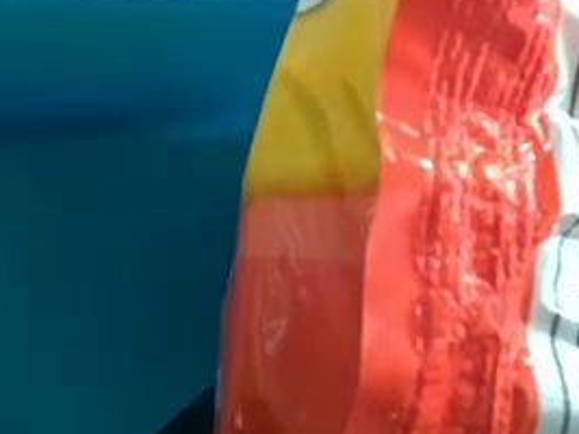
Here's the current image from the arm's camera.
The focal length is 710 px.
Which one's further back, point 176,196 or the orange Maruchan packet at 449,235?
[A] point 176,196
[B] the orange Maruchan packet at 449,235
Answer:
[A]
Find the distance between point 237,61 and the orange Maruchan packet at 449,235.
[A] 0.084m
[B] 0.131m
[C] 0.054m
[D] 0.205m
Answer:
[A]
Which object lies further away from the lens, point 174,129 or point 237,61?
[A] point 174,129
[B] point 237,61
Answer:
[A]
